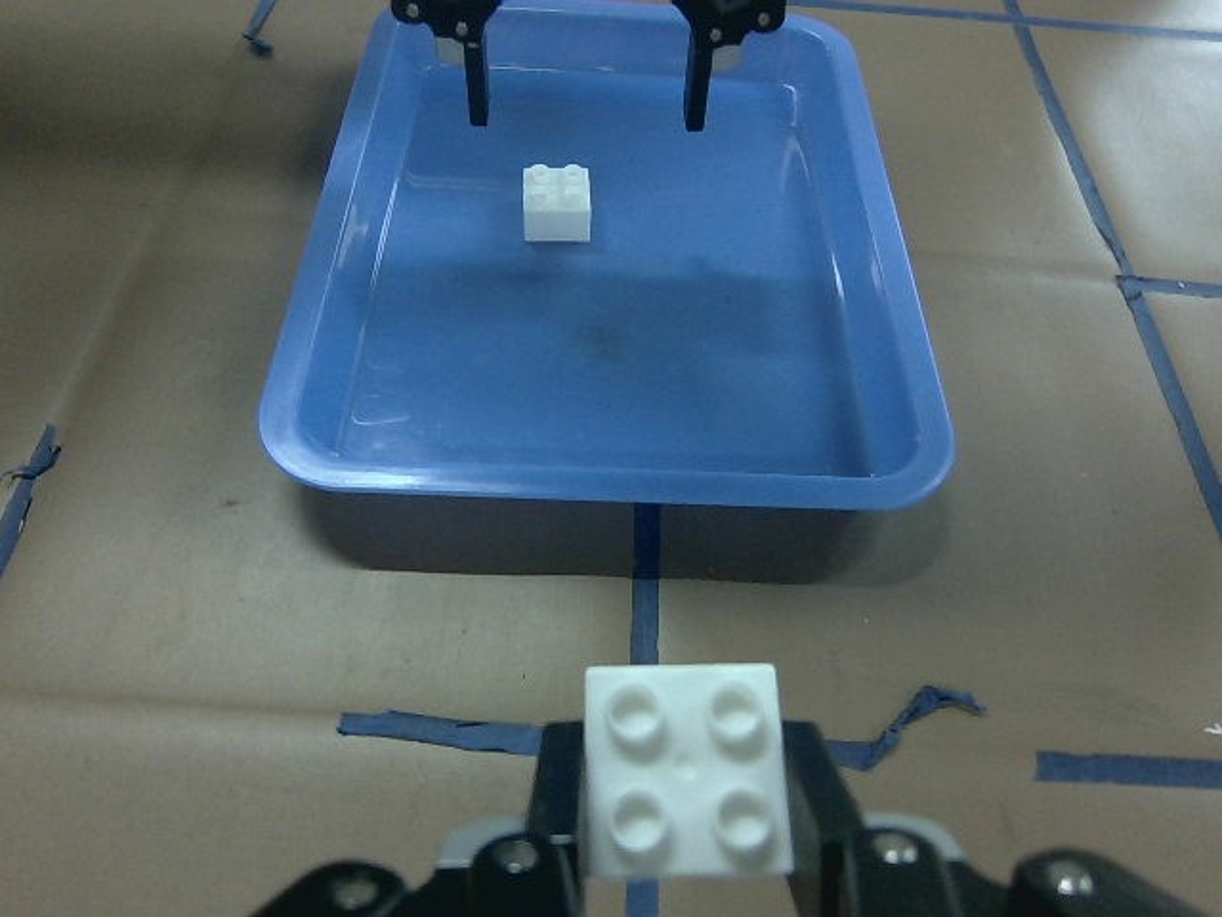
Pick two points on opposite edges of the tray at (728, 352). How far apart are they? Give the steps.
True size ≈ 26.4 cm
Opposite edges: (311, 241), (908, 263)
Apparent size = √((908 − 311)² + (263 − 241)²) = 597 px
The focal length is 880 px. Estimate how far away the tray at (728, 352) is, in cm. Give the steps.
Distance = focal length × true size / apparent size = 880 × 26.4 / 597 = 38.9 cm
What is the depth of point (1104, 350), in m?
0.42
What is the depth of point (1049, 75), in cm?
54.8
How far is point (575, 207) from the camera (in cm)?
42.0
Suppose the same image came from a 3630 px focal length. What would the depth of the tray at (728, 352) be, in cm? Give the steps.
Distance = focal length × true size / apparent size = 3630 × 26.4 / 597 = 160.5 cm
